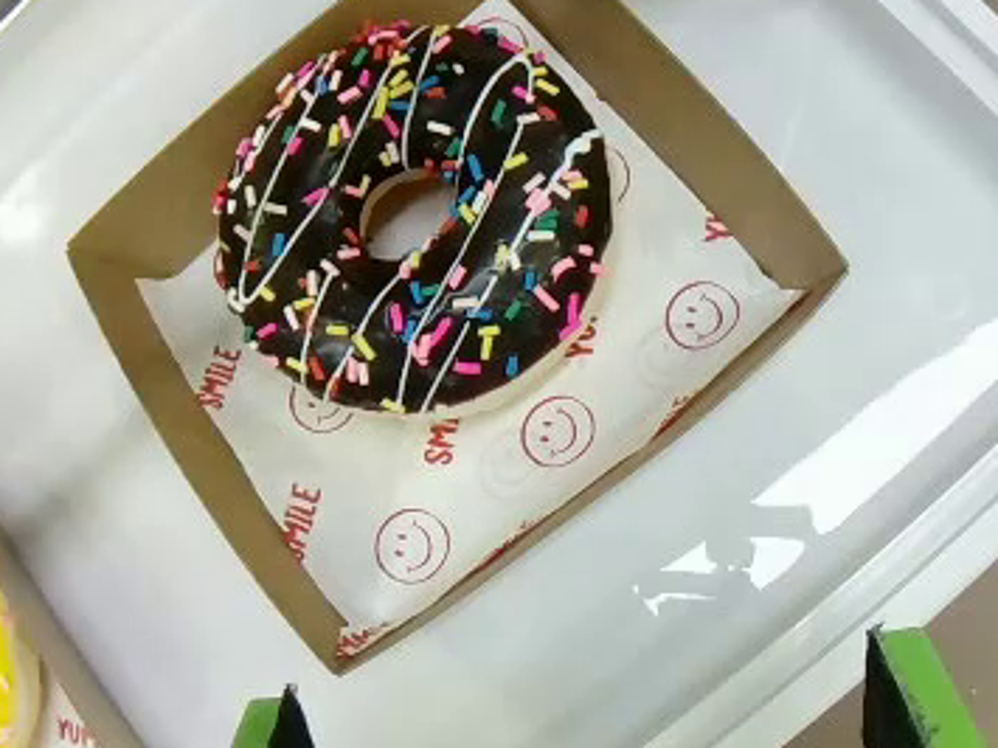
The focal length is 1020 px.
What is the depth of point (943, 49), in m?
0.223
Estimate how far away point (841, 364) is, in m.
0.234
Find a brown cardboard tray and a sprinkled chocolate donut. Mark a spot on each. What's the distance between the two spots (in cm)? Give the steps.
Brown cardboard tray: pixel (158, 226), depth ≈ 25.3 cm
Sprinkled chocolate donut: pixel (431, 330), depth ≈ 21.3 cm
Difference in the image plane ≈ 8.3 cm
Depth difference = 25.3 - 21.3 = 4.0 cm
Total distance = √(difference in the image plane² + depth difference²) = √(8.3² + 4.0²) = 9.2 cm
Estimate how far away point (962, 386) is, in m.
0.228
